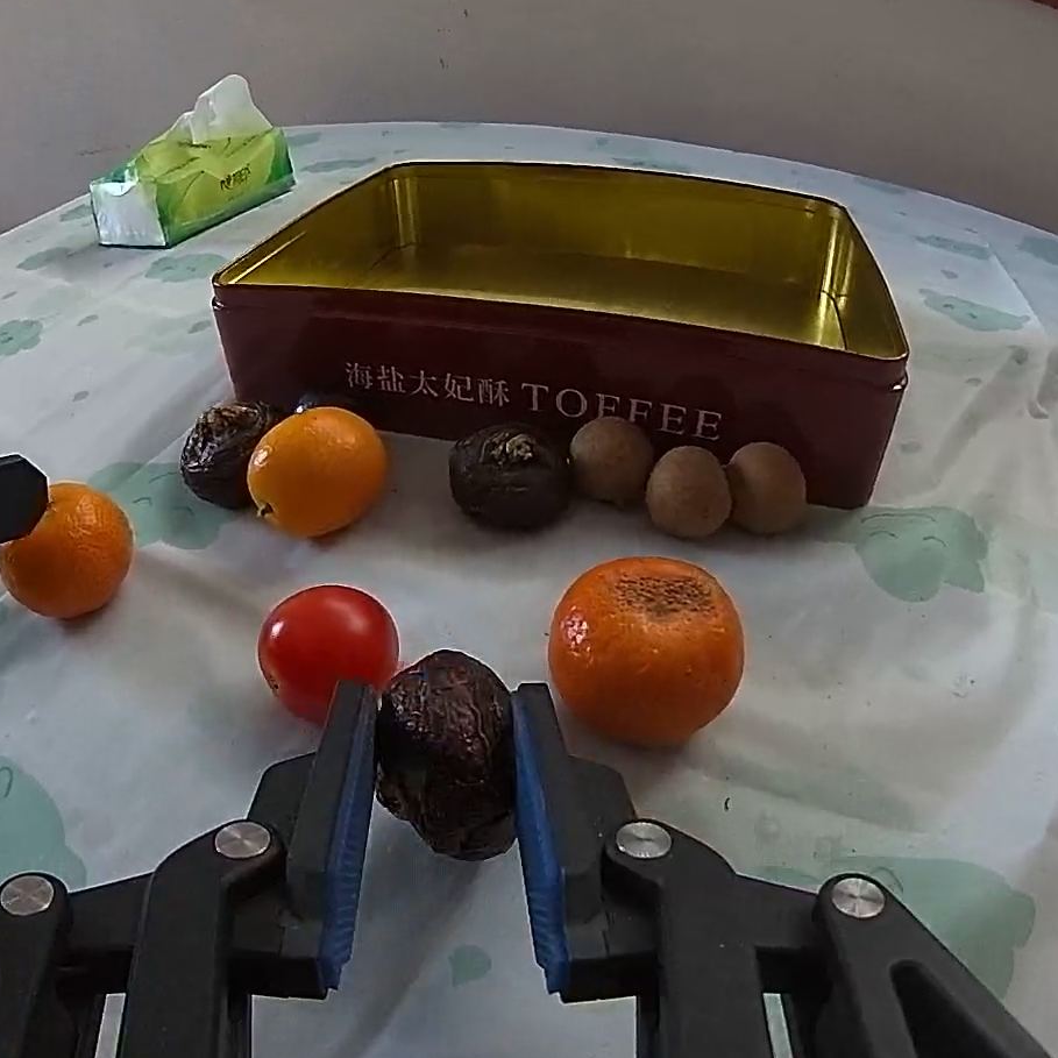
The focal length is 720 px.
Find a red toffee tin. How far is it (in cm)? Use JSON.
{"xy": [565, 383], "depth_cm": 20.9}
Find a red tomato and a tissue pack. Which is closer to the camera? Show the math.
Red tomato: at (328, 636), depth ≈ 14.9 cm
Tissue pack: at (194, 179), depth ≈ 43.8 cm
Depths: 14.9 < 43.8
Closer to the camera: red tomato
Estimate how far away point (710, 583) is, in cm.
14.3
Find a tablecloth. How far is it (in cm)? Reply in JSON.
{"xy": [1030, 662], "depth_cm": 14.4}
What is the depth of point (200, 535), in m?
0.214
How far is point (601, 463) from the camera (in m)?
0.198
